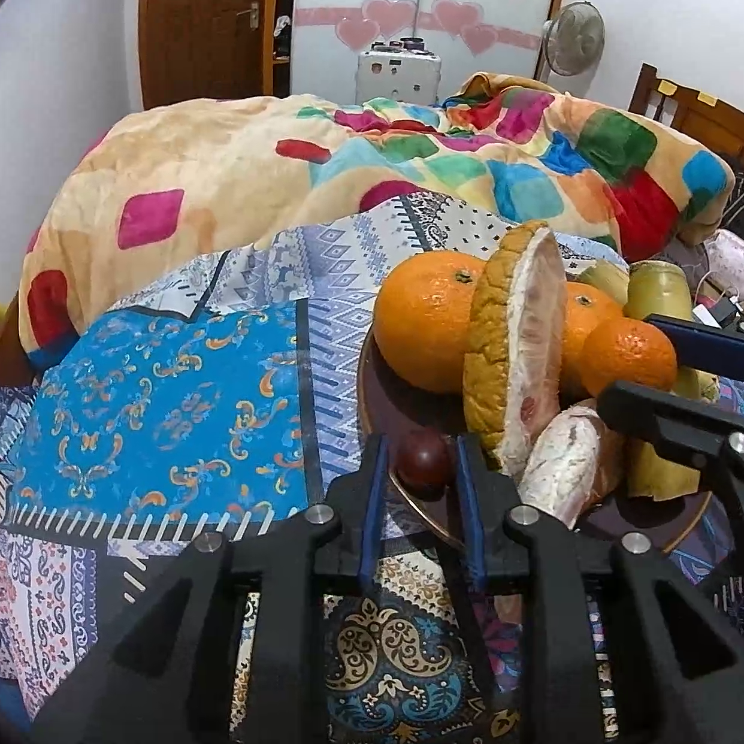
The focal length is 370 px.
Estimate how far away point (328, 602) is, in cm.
11.0
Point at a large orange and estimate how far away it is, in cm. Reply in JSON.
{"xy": [421, 312], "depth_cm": 14.2}
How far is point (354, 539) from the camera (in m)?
0.072
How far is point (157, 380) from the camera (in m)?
0.161
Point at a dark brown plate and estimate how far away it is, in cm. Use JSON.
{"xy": [394, 410], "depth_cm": 15.7}
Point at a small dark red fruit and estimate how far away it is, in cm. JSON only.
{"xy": [424, 461], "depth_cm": 12.2}
